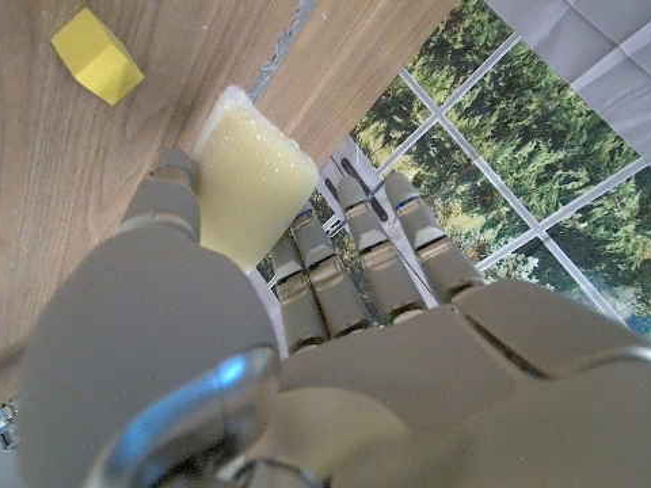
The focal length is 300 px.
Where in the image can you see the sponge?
(252,172)

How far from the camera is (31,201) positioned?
0.658ft

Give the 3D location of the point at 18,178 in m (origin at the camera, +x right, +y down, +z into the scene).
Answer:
(-0.200, -0.039, 0.182)

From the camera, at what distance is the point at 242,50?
233 millimetres

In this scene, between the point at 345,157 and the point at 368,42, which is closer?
the point at 368,42

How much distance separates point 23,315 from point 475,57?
0.603 m

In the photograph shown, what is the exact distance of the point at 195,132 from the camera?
0.861ft

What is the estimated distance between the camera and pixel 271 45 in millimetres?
250

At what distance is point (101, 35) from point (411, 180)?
1.349ft

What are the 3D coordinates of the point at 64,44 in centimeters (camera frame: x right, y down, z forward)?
(-13.0, -9.2, 14.3)

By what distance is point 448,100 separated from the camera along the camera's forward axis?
44.5 centimetres

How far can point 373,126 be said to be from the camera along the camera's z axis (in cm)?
49.3

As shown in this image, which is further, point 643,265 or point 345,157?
point 345,157

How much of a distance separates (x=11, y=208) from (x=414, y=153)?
0.457 metres

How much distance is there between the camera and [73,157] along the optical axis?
199mm

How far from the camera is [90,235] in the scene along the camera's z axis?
26.6cm

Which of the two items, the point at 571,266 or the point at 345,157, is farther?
the point at 345,157

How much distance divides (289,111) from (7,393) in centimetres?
53.1
